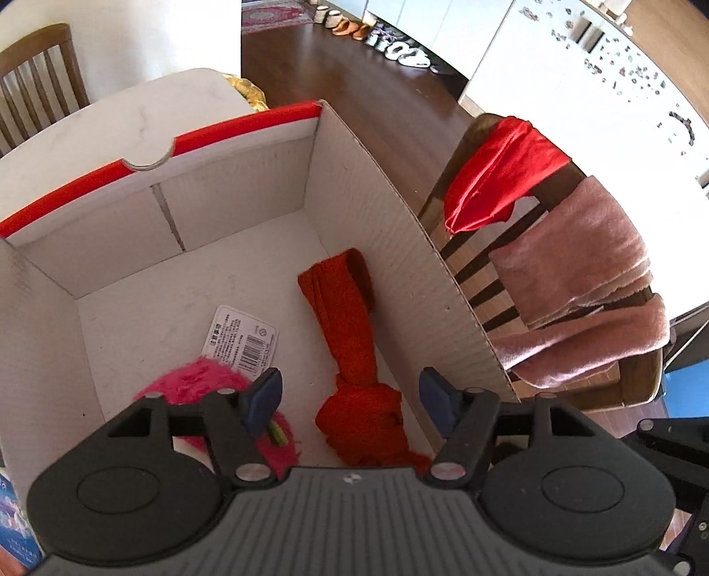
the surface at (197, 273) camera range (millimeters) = 219
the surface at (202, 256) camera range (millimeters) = 224
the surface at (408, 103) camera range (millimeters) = 1546
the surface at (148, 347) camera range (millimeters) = 193
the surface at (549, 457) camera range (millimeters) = 57
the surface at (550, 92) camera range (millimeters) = 1134
